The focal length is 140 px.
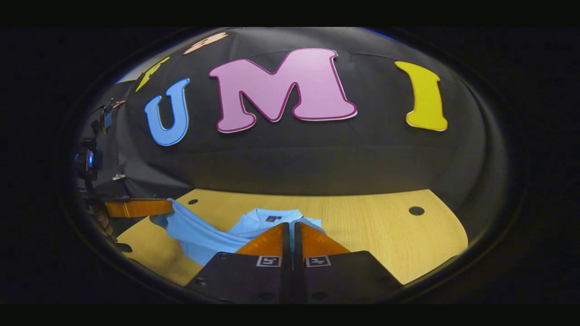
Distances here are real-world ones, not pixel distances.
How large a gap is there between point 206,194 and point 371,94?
2.577ft

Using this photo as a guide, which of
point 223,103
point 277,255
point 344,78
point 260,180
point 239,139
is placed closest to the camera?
point 277,255

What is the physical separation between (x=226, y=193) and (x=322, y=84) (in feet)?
1.97

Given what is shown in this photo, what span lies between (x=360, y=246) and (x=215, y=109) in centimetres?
57.3

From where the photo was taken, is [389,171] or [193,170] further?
[193,170]

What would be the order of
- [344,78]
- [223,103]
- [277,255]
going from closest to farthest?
[277,255]
[344,78]
[223,103]

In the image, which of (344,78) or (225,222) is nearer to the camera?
(344,78)

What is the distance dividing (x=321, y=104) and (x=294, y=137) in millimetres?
122

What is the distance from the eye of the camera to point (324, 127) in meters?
0.32

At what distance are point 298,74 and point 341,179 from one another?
1.209 feet

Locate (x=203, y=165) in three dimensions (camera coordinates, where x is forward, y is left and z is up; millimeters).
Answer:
(472, 352, 37)

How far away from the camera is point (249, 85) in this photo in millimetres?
262

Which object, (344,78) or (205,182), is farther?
(205,182)

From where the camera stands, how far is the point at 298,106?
0.29m

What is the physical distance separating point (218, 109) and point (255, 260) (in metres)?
0.41

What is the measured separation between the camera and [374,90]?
0.21 m

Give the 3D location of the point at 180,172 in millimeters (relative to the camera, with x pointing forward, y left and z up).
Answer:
(526, 572, 10)

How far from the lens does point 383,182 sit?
0.39 meters

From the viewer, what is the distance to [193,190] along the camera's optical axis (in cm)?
62.7

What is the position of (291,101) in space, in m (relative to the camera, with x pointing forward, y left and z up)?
(0.282, -0.003, 0.195)

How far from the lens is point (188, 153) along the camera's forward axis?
438 mm

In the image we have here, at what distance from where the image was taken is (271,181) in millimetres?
470

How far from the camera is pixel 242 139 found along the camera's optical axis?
1.225 ft
